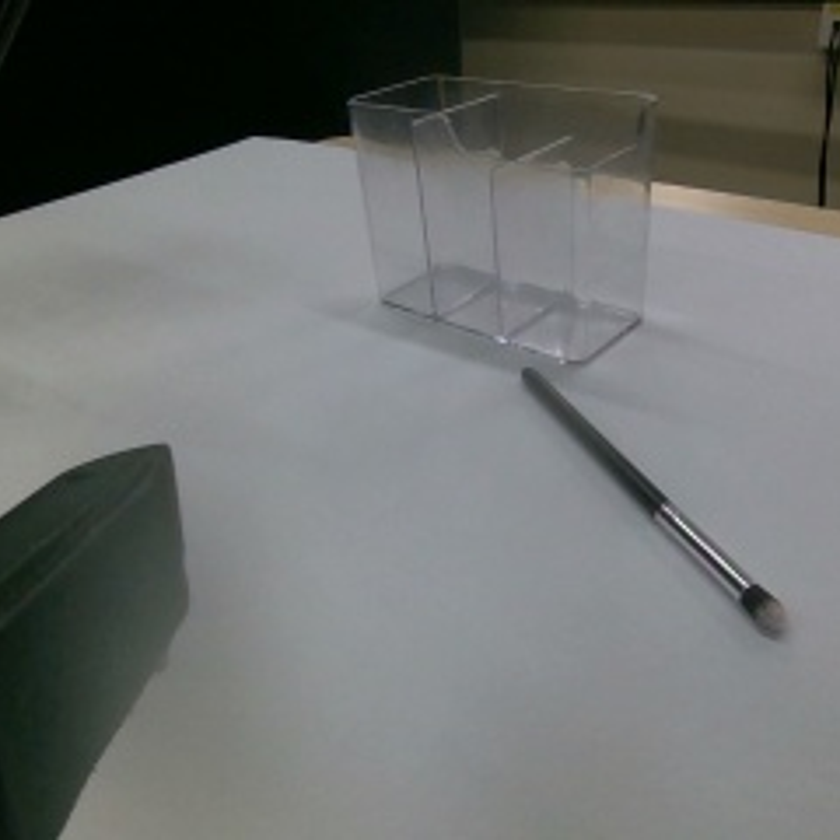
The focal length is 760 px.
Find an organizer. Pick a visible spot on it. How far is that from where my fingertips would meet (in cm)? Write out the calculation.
Where the fingertips would meet: pixel (542, 462), depth: about 11.2 cm
Organizer: pixel (505, 166), depth: about 29.9 cm
Ahead = object depth - fingertip depth = 29.9 - 11.2 = 18.7 cm
Right of the fingertips: about 0.0 cm
Down from the fingertips: about -10.5 cm
Distance = sqrt(ahead^2 + right^2 + down^2) = sqrt(18.7^2 + 0.0^2 + (-10.5)^2) = 21.4 cm
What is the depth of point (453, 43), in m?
1.39
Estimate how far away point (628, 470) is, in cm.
25.9
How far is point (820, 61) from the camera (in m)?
1.33
